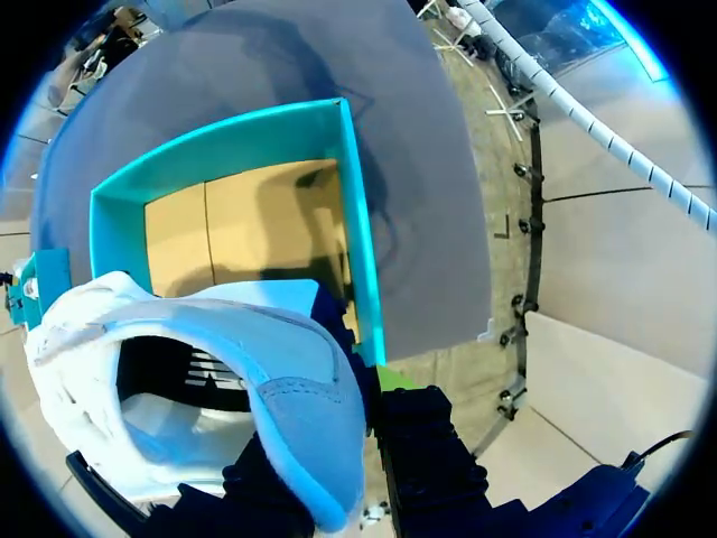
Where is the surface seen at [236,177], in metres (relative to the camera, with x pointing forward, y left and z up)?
(0.307, 0.182, 0.148)

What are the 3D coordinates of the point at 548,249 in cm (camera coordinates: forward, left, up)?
(108.6, -116.7, 15.4)

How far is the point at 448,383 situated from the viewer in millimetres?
1275

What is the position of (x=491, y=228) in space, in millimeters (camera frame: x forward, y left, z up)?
(1193, -779, 269)

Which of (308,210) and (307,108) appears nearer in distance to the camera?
(307,108)

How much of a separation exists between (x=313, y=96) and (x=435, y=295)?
0.386 m

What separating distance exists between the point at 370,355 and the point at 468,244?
0.832 feet

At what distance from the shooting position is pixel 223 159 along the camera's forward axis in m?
0.248

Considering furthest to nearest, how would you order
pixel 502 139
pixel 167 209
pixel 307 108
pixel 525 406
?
pixel 525 406 > pixel 502 139 > pixel 167 209 > pixel 307 108

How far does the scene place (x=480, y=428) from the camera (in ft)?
4.518

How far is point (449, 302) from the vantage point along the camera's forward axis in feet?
1.210

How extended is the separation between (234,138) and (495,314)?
1496 mm

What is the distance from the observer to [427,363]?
4.058 feet

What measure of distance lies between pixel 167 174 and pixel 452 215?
1.428ft

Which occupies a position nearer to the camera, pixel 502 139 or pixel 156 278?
pixel 156 278

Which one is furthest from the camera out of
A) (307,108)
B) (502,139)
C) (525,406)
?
(525,406)

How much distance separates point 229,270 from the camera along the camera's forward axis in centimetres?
32.0

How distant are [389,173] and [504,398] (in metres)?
1.767

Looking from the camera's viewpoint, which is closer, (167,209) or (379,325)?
(379,325)

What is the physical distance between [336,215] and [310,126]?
13.8 cm

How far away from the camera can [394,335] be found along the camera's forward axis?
0.362m

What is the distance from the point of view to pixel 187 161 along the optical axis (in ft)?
0.716

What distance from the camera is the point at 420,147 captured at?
33.4 centimetres
